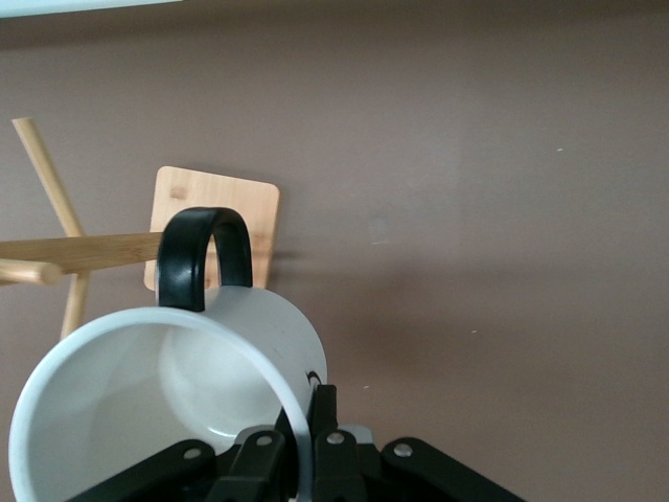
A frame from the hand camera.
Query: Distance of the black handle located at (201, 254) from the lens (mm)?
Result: 139 mm
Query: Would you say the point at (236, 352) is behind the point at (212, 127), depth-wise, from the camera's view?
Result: No
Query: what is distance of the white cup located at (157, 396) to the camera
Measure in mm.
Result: 186 mm
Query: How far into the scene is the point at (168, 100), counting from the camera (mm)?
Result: 505 mm
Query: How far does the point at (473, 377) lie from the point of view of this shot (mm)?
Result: 478 mm
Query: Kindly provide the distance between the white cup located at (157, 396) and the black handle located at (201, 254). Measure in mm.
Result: 89 mm
